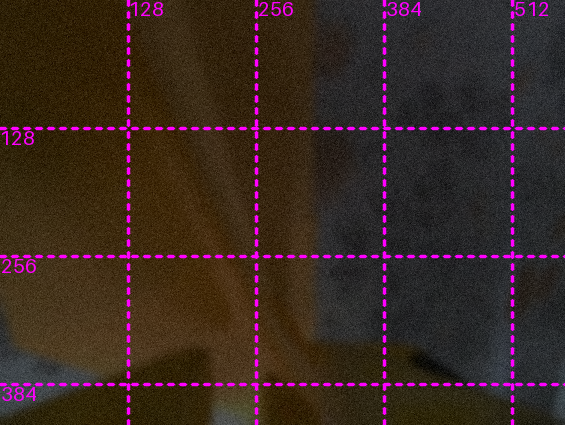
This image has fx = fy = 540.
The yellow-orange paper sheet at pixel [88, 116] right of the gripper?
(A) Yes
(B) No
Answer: B
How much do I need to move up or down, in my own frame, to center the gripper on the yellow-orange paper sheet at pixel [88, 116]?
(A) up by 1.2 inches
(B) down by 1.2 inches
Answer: A
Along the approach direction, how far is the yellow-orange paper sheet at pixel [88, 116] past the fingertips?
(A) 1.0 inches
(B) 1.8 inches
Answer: B
